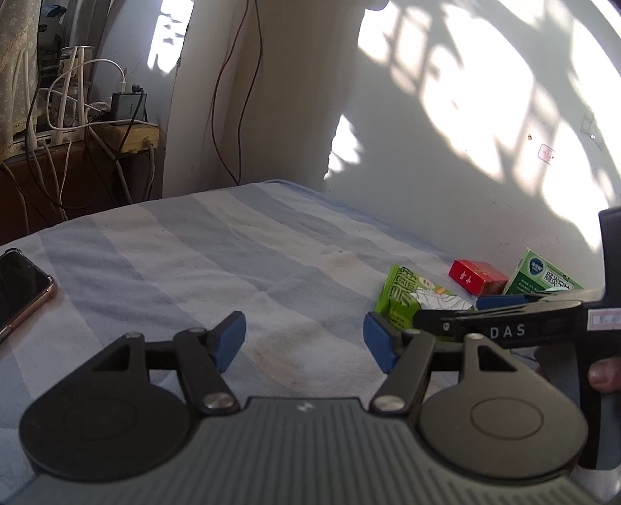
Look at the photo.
### What distance separates the point at [329, 102] from the camera?
Close to 44.3 centimetres.

### What depth does the camera see the point at [239, 216] at?
Roughly 32.9 centimetres from the viewpoint.

### What's the range from the camera to the point at [353, 394]?
The camera is 15.8 centimetres from the point at [353, 394].

### distance camera the point at [547, 210]
Roughly 32.5 centimetres.

### camera to the point at [458, 121] distance pls
35.8 centimetres.

### Quick one: depth of the point at [200, 487]?
3.4 centimetres or so.

